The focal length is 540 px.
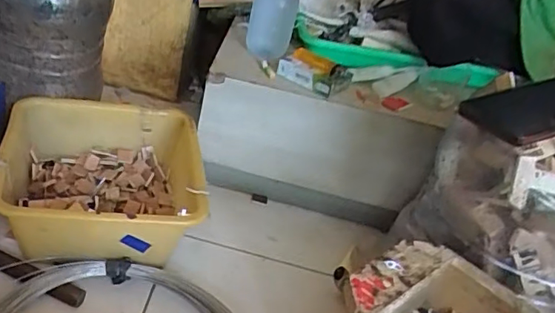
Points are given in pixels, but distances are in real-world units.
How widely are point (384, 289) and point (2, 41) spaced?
0.601m

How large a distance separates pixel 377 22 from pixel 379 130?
8.49 inches

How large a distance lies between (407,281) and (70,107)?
0.526 m

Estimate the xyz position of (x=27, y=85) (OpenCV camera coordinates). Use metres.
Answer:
(-0.371, -0.110, 0.767)

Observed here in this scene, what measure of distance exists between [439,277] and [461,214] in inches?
2.94

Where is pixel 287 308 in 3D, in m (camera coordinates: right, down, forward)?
(0.013, 0.209, 0.749)

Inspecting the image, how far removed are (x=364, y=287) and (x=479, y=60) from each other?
470mm

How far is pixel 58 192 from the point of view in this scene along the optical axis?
0.719 meters

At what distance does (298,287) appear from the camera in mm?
779

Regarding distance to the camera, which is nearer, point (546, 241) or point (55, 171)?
point (546, 241)

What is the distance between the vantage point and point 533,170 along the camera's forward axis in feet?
1.953

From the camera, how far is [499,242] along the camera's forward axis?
62.5 centimetres

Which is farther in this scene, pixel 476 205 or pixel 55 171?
pixel 55 171

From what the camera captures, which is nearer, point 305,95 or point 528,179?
point 528,179

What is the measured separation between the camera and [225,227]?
833 millimetres

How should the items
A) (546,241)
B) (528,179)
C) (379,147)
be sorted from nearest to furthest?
1. (528,179)
2. (546,241)
3. (379,147)

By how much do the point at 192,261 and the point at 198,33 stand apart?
498mm

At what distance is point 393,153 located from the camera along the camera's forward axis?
86.6 centimetres

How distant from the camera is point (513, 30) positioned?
2.868 feet

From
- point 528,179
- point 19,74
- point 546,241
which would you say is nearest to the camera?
point 528,179

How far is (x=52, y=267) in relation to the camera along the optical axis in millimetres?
643

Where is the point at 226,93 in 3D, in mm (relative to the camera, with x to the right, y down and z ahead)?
(-77, -90, 799)

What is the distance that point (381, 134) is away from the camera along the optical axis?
0.837 metres
